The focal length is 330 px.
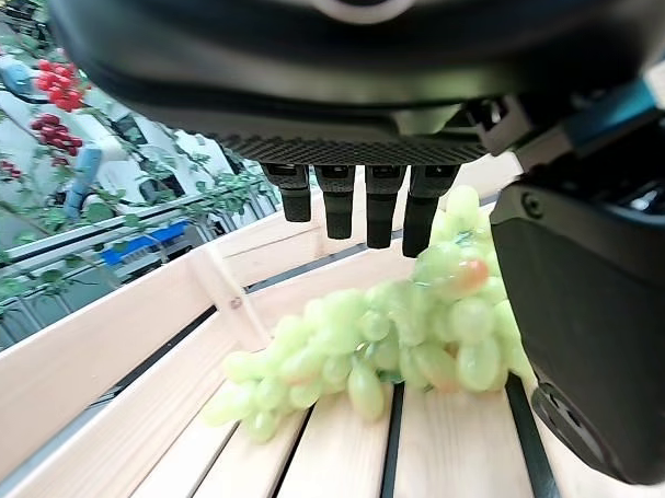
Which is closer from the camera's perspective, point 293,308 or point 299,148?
point 299,148

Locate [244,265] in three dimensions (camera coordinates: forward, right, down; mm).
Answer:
(384, -100, 19)

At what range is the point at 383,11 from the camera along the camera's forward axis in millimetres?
44

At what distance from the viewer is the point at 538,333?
0.071 metres

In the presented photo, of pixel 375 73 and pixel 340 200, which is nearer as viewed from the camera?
pixel 375 73

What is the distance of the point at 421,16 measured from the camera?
44mm

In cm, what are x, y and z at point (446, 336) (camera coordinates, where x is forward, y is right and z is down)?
(16.8, 5.9, 4.5)

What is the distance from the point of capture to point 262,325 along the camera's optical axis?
0.353 m

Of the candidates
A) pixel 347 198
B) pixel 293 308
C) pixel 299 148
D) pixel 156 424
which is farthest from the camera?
pixel 293 308

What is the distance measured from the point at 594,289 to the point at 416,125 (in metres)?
0.042

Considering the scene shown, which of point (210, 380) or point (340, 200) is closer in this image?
point (340, 200)

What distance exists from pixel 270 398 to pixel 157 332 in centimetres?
16.3

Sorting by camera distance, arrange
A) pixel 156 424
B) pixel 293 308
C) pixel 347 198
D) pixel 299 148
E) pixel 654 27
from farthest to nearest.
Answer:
pixel 293 308
pixel 156 424
pixel 347 198
pixel 299 148
pixel 654 27

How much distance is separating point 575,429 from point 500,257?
4.4 centimetres

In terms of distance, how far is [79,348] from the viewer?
25.6 centimetres

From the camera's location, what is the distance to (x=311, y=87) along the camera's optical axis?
0.054 m

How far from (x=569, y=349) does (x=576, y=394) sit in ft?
0.038

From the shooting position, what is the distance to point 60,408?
0.228m

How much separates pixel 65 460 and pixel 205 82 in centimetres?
26.9

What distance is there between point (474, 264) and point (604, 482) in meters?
0.097

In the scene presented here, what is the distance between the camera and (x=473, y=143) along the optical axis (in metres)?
0.071

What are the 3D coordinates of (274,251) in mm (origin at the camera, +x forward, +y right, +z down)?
(374, -64, 2)

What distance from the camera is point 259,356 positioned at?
0.713ft
